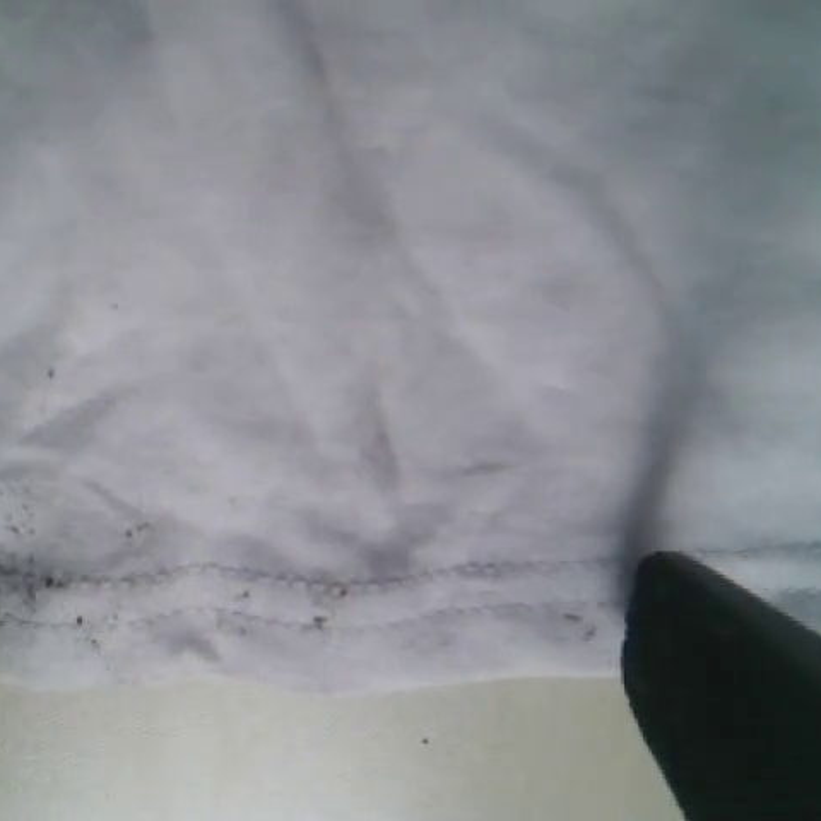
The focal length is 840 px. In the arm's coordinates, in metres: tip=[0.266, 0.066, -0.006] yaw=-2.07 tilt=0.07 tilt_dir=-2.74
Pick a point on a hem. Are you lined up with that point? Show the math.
Hem: at (298, 590)
Where the gripper would land: (303, 596)
Offset right in the image ≈ 0.000 m
Offset up in the image ≈ 0.001 m
Image right, in the arm's axes = (cos(yaw), sin(yaw)) = (cos(-2.07), sin(-2.07)) = (-0.479, -0.878)
Image up, in the arm's axes = (-sin(yaw), cos(yaw)) = (0.878, -0.479)
Move = offset right · image right + offset up · image up = 0.000 · (-0.479, -0.878) + 0.001 · (0.878, -0.479) = (0.001, 0.000) m
New position = tip + move = (0.266, 0.066) + (0.001, 0.000) = (0.267, 0.066) m
Length of the move = √(0.001² + 0.000²) = 0.001 m
Lined up (within 0.02 m)? 0.001 < 0.02, so yes
